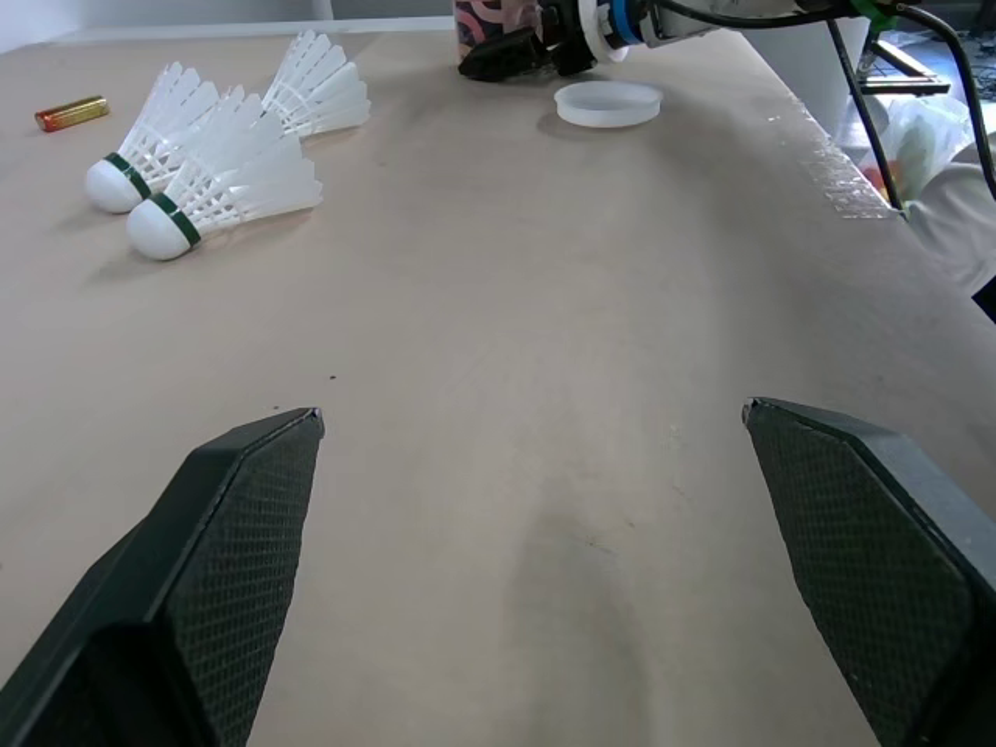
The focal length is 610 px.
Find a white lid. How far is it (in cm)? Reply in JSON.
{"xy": [596, 101], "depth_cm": 39.6}
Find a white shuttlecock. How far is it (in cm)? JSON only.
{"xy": [147, 159], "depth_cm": 29.8}
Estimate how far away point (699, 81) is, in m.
0.435
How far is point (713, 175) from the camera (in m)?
0.309
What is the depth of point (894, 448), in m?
0.072
